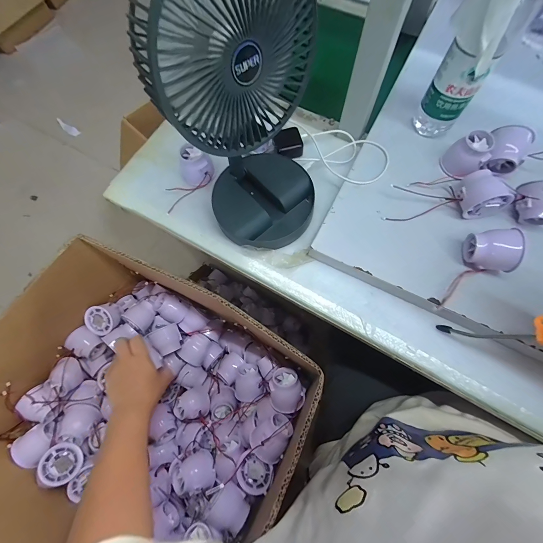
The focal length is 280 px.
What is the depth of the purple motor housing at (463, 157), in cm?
41.8
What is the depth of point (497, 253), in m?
0.354
